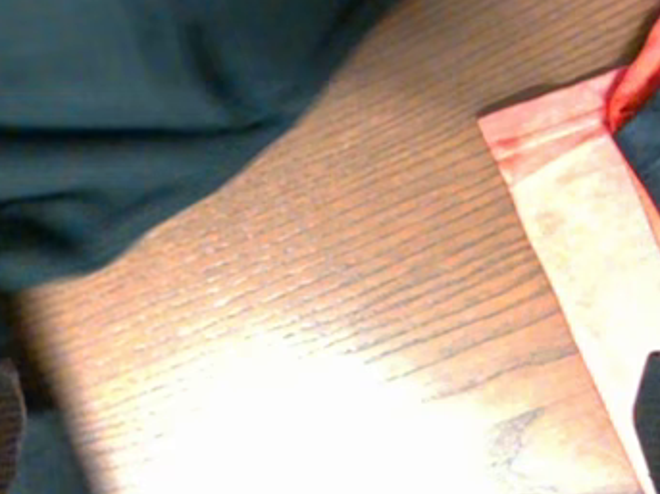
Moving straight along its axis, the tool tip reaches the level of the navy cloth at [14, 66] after 19.4 cm.
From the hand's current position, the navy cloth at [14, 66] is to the left.
